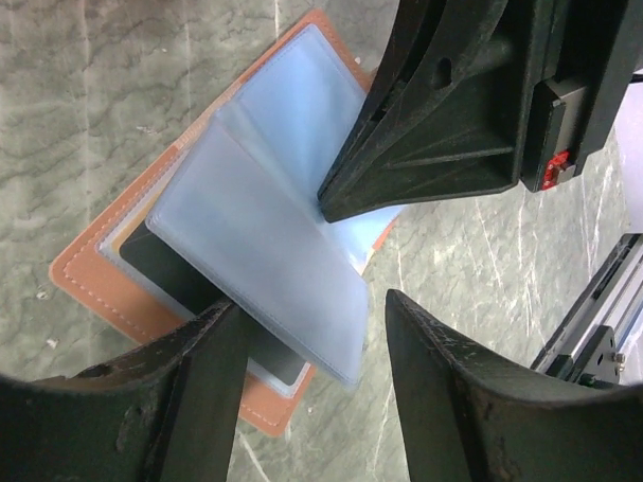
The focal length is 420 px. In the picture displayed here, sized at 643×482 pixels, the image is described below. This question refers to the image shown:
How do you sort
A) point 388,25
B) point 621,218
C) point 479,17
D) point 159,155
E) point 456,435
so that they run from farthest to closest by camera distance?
point 621,218
point 388,25
point 159,155
point 479,17
point 456,435

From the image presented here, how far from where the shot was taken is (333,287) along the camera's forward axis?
17.4cm

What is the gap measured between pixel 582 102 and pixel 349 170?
81 mm

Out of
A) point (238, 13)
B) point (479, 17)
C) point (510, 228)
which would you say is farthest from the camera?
point (510, 228)

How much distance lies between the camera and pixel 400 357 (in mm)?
124

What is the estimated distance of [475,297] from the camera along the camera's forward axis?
27.7 centimetres

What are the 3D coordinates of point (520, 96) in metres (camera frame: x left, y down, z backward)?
(-0.063, -0.046, -0.131)

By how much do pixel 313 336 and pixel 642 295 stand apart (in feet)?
1.81

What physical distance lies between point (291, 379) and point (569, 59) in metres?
0.15

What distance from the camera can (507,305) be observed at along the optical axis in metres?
0.30

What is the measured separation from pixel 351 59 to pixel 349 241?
0.09m

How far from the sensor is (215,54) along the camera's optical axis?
16.4 centimetres

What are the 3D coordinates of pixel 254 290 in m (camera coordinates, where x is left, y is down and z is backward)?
(0.022, 0.016, -0.136)

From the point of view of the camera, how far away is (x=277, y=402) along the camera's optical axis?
171 mm

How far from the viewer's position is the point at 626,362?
0.47m

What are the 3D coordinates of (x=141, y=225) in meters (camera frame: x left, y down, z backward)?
(0.060, -0.005, -0.138)

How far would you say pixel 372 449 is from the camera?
0.21 metres

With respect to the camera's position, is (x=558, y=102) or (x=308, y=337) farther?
(x=308, y=337)

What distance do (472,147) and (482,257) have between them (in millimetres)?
147

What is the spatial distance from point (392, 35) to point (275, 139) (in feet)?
0.20

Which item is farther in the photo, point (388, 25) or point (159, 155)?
point (388, 25)

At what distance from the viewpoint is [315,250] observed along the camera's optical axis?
0.17 metres

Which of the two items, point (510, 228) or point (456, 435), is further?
point (510, 228)
